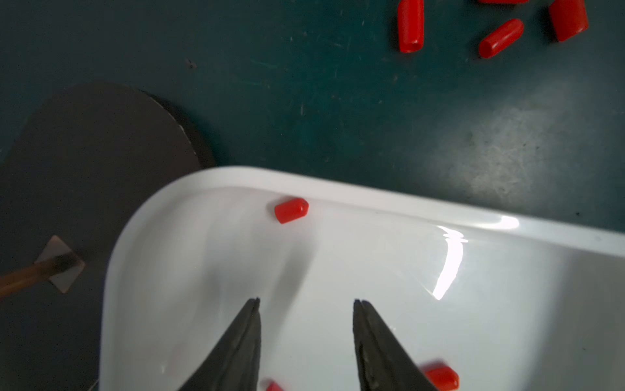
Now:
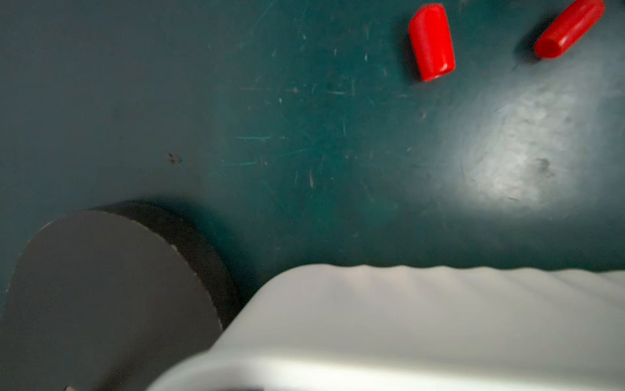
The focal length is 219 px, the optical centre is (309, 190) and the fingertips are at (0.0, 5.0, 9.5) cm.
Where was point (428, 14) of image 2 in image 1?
[411, 0]
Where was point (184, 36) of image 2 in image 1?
out of view
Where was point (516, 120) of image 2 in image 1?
[458, 97]
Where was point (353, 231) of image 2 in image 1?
[325, 157]
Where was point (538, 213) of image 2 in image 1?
[459, 172]
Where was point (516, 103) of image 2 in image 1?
[461, 85]
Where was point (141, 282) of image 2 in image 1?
[146, 151]
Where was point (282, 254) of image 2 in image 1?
[266, 164]
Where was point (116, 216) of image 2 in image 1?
[136, 90]
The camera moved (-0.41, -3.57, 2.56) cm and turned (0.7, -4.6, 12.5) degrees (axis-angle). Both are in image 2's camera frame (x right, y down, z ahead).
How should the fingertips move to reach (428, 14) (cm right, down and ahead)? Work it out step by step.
Same point in image 1: (411, 0)
Lens distortion: small, but non-square pixels can throw off triangulation
Depth by eye ≈ 7.8 cm
Right of the camera ≈ 4.3 cm
Down from the camera ≈ -5.9 cm
Offset = (right, down, depth) - fingertips = (4.3, -5.9, 7.8) - (0.0, 5.0, 9.5) = (4.3, -10.9, -1.7) cm
Between the fingers? no
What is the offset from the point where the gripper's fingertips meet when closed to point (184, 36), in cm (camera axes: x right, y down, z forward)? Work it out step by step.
Same point in image 1: out of view, so can't triangulate
Depth by eye ≈ 9.7 cm
Right of the camera ≈ -5.5 cm
Down from the camera ≈ -6.4 cm
Offset = (right, down, depth) - fingertips = (-5.5, -6.4, 9.7) - (0.0, 5.0, 9.5) = (-5.5, -11.4, 0.2) cm
Between the fingers? no
